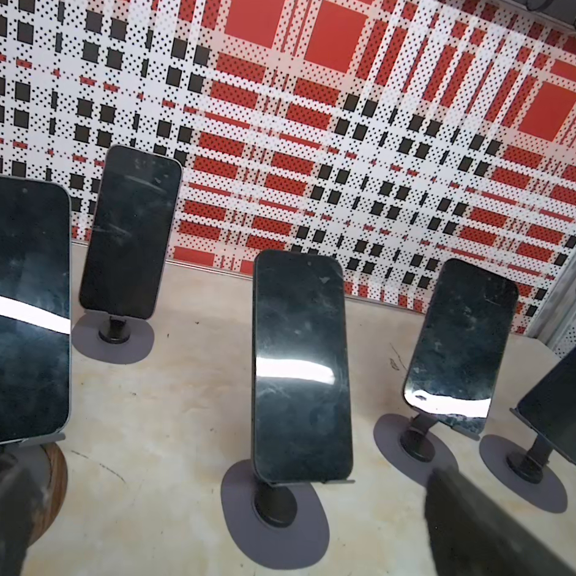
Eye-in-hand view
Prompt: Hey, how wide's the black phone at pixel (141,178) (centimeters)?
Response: ~6.8 centimeters

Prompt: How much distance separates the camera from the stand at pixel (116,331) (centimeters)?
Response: ~43.5 centimeters

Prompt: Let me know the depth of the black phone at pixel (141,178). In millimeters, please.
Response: ~379 millimeters

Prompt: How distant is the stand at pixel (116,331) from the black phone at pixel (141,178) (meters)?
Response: ~0.156 meters

